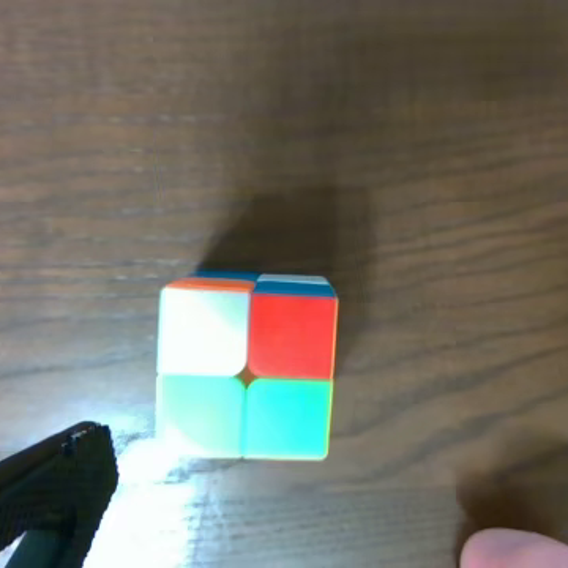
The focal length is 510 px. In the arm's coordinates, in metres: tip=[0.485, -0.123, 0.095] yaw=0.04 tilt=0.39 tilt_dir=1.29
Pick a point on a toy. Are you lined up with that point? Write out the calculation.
Toy: pixel (248, 324)
Spot straight below the gripper: (326, 389)
Gap right in the image ~ -0.022 m
Gap up in the image ~ 0.019 m
Image right, in the arm's axes = (cos(yaw), sin(yaw)) = (cos(0.04), sin(0.04)) = (0.999, 0.040)
Image up, in the arm's axes = (-sin(yaw), cos(yaw)) = (-0.040, 0.999)
Move = gap right * image right + gap up * image up = -0.022 * (0.999, 0.040) + 0.019 * (-0.040, 0.999) = (-0.023, 0.018) m
Target = tip + move = (0.485, -0.123) + (-0.023, 0.018) = (0.462, -0.105) m
Distance to move = sqrt((-0.023)**2 + 0.018**2) = 0.029 m
Lined up (within 0.02 m)? 0.029 >= 0.02, so no
